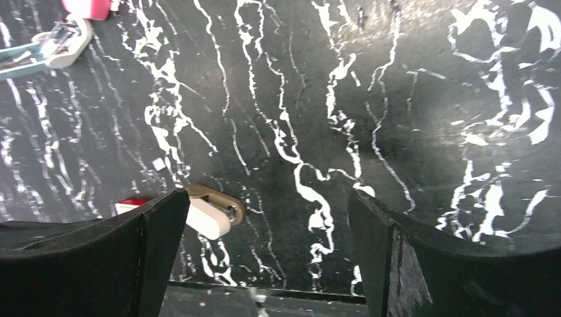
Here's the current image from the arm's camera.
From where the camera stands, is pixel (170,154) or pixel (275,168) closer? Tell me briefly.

The closer one is pixel (275,168).

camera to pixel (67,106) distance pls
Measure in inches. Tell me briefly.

It's roughly 13.5 in from the lens.

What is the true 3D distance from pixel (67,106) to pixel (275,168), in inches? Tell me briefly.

Close to 10.9 in.

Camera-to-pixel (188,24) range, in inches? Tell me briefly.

I'd say 9.7 in.

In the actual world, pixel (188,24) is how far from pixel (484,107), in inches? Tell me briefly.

I'd say 9.3 in.

